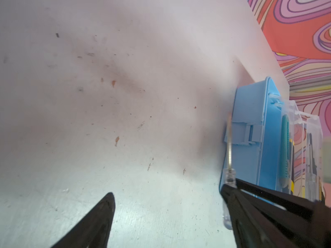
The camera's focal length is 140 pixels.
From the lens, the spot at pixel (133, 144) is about 18.1 cm away.
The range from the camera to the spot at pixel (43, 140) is 13.1 cm.
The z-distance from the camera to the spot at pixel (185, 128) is 23.7 cm.
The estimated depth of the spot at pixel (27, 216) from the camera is 12.4 cm.
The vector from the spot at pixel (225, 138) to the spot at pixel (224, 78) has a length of 12.8 cm.
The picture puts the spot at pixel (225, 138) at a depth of 29.6 cm.
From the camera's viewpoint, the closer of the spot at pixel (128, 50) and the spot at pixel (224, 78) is the spot at pixel (128, 50).
